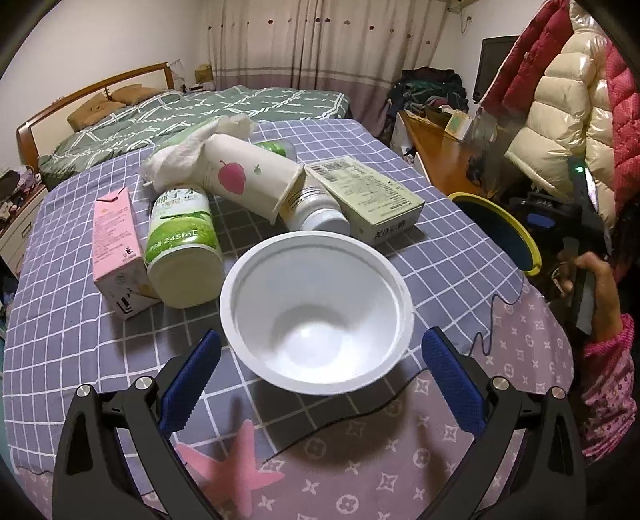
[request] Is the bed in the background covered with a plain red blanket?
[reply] No, the bed has a green and white patterned cover.
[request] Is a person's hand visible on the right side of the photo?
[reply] Yes, it is visible.
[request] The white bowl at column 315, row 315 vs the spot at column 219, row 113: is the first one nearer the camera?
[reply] Yes.
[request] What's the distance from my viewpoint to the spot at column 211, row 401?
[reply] 11.8 centimetres, roughly.
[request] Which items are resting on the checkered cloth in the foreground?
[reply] A white bowl, several bottles, a paper cup, crumpled white tissue, two boxes and a pink star shape are on the cloth.
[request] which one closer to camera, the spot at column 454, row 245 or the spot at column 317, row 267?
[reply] The spot at column 317, row 267 is closest.
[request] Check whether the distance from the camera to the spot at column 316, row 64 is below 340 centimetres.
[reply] Yes.
